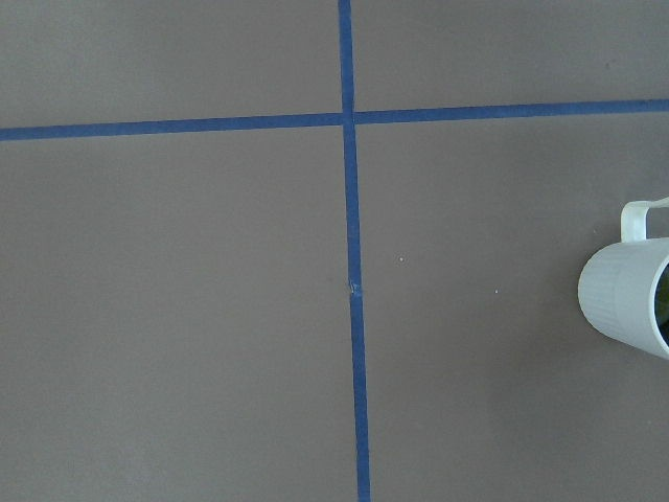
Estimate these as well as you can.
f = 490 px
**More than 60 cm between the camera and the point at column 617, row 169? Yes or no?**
No.

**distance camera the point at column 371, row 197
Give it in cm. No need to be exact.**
38 cm.

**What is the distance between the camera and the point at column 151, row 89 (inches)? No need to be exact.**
15 in.

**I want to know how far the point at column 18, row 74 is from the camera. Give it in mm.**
389 mm.

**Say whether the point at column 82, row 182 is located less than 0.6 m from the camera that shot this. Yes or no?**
Yes.

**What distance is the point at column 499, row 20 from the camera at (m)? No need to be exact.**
0.38 m.

